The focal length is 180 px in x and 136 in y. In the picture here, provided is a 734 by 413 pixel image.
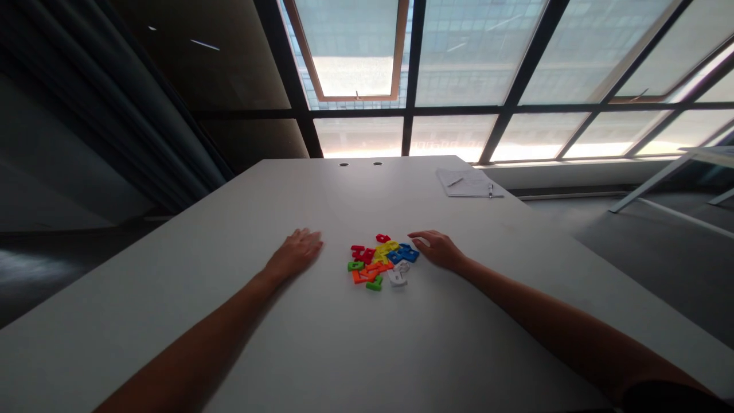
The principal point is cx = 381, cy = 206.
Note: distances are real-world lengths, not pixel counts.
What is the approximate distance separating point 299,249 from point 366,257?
0.534 ft

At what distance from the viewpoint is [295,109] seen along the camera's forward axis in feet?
4.393

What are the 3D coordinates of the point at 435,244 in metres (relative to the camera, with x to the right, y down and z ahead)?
(0.122, 0.115, 0.407)

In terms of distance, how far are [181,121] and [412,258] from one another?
1.925 m

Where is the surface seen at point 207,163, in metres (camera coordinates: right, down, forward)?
(-1.423, -0.469, 1.465)

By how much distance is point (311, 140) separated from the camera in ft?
5.020

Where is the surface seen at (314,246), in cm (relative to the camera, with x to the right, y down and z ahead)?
(-17.1, 13.7, 45.3)

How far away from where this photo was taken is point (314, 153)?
65.28 inches

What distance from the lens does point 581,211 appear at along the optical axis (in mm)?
1767

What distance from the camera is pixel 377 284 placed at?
1.225 ft

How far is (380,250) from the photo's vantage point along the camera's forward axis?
0.456 metres

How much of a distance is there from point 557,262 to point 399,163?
0.859m

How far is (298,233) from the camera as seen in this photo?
493 millimetres

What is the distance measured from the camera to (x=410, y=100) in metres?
1.340

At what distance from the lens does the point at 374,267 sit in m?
0.412
